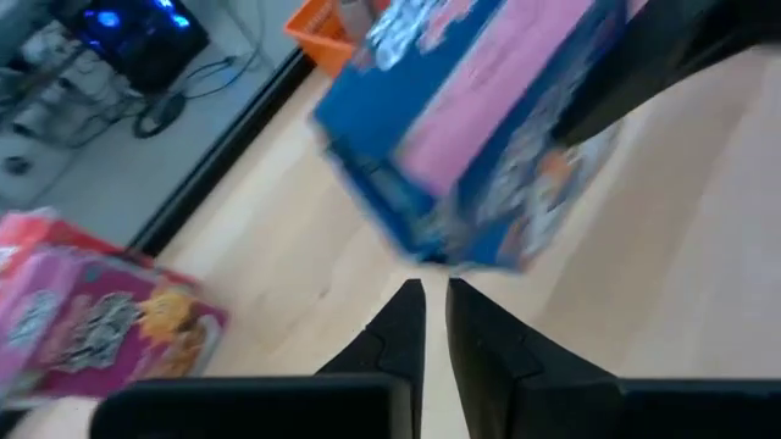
Operator: Does the pink Raisin Bran carton at (117,327) lie on the left-hand or right-hand side of the gripper?
Robot: Left
Operator: how far is the orange basket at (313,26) in front of gripper along the direction its pointing
Roughly is fine.
Robot: 12 inches
Operator: left or right for the orange basket
Robot: Left
Operator: Operator question: how far should I jog the arm left/right and up/down to center on the Raisin Bran box at (443,104)? Roughly is fine.
Robot: Right by 0 inches, up by 2 inches
Operator: How far away from the viewer does the Raisin Bran box at (443,104) sit? Roughly is fine.
Robot: 3 inches
Operator: How far does the hand have to reach forward to get level with the pink Raisin Bran carton at (117,327)? Roughly is fine.
Robot: 4 inches
